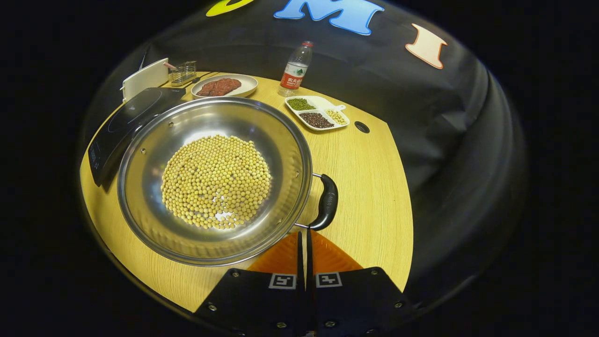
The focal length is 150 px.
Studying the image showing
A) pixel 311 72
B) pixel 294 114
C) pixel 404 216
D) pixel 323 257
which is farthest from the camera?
pixel 311 72

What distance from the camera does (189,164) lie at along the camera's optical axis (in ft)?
0.603

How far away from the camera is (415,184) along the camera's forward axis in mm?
612

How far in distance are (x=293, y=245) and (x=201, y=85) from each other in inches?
21.09

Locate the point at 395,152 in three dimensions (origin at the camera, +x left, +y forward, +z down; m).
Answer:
(-0.293, 0.393, -0.069)

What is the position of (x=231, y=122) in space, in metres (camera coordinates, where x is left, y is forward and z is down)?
(0.120, 0.229, -0.097)

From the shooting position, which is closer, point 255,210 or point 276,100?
point 255,210

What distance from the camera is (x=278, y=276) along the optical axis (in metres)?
0.065

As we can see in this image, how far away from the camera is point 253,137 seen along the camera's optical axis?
0.235 m

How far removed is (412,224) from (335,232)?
0.695 feet

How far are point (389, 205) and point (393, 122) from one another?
1.425 ft

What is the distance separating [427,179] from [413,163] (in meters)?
0.136

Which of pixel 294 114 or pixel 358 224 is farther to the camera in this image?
pixel 294 114

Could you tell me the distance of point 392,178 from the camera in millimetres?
317

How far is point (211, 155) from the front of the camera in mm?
205

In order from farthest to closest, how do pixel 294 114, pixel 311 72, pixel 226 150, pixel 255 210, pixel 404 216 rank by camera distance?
pixel 311 72, pixel 294 114, pixel 404 216, pixel 226 150, pixel 255 210

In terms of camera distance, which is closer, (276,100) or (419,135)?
(276,100)

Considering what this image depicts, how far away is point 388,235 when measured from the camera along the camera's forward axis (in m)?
0.221

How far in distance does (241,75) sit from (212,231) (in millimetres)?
525

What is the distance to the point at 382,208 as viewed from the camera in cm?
25.4

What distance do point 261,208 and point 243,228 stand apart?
0.038m

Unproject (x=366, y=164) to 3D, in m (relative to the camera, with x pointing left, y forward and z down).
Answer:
(-0.151, 0.317, -0.021)

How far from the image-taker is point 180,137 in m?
0.191
